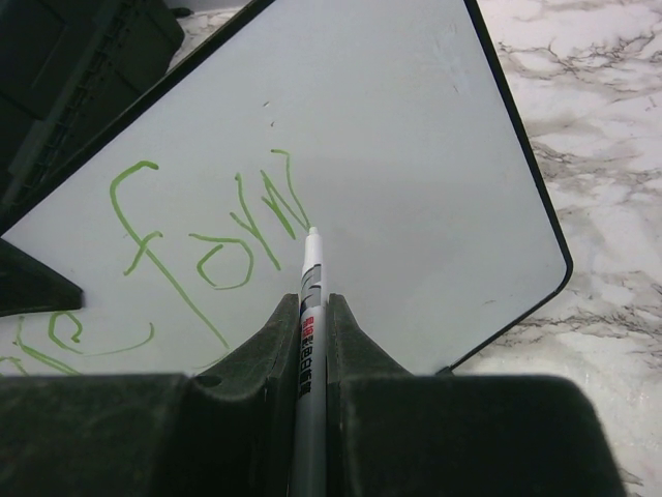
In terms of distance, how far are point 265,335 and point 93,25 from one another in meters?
0.59

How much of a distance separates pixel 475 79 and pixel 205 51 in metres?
0.14

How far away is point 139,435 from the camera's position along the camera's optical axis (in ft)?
0.10

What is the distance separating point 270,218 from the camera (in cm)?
22.5

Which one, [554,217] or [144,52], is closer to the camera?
[554,217]

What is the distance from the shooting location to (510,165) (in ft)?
0.81

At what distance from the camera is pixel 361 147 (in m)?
0.22

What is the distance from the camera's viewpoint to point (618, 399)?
1.053 ft

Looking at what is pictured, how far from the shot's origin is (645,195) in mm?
364

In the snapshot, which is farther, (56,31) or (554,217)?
(56,31)

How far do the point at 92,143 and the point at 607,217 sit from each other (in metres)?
0.41

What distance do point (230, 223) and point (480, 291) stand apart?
0.19 meters

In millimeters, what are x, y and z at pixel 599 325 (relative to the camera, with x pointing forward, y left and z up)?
(342, -226, -64)

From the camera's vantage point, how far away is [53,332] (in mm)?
229

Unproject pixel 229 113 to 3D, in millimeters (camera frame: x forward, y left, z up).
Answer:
(191, 49, 65)

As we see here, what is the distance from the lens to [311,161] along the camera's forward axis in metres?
0.21

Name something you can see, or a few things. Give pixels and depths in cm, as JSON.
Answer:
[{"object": "white marker", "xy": [311, 300], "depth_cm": 13.5}]

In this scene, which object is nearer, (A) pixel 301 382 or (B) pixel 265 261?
(A) pixel 301 382
